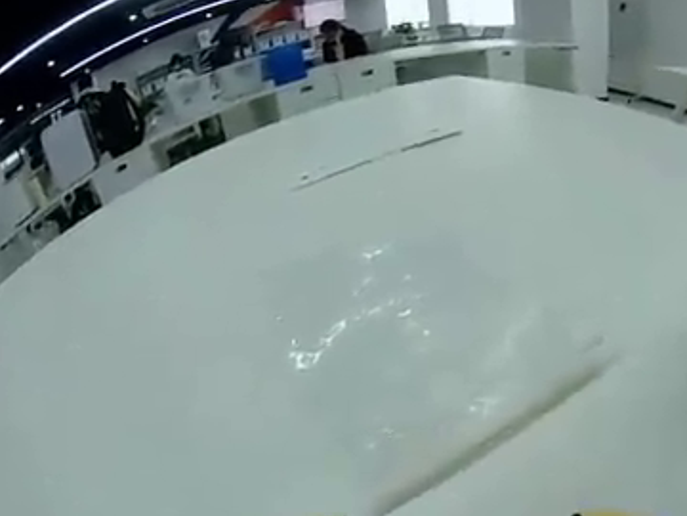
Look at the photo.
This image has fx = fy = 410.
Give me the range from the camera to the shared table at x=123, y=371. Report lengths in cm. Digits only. 34
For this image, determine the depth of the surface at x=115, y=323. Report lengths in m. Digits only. 0.42
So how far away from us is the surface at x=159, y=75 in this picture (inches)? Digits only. 182
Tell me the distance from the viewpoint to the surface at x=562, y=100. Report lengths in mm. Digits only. 804
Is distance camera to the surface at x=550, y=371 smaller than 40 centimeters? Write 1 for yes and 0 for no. 1
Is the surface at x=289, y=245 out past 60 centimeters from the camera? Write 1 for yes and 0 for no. 0
